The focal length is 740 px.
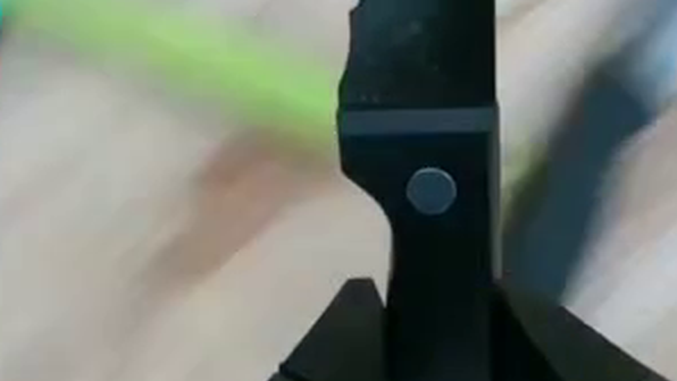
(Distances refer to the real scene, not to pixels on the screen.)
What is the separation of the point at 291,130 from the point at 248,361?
2.27 inches

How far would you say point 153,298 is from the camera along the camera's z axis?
178 millimetres

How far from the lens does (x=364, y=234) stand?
0.602 ft

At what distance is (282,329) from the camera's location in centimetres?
18.3

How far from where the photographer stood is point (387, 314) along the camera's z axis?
0.094 meters

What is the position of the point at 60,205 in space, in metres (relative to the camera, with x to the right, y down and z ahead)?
(-0.065, 0.003, 0.174)

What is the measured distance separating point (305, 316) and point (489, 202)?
0.102 m

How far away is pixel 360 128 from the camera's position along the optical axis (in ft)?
0.291

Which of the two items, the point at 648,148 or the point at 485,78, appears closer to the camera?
the point at 485,78

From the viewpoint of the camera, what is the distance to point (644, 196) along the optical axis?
7.54 inches

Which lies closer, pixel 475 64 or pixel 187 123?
pixel 475 64

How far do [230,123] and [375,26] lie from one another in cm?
9.5

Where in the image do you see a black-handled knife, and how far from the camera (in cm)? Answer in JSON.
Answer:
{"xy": [419, 12], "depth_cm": 8.6}

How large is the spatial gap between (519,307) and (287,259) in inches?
3.78

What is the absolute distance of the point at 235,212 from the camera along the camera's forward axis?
179 mm

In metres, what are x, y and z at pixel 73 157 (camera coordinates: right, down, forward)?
(-0.061, -0.008, 0.174)

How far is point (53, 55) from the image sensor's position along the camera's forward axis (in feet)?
0.562
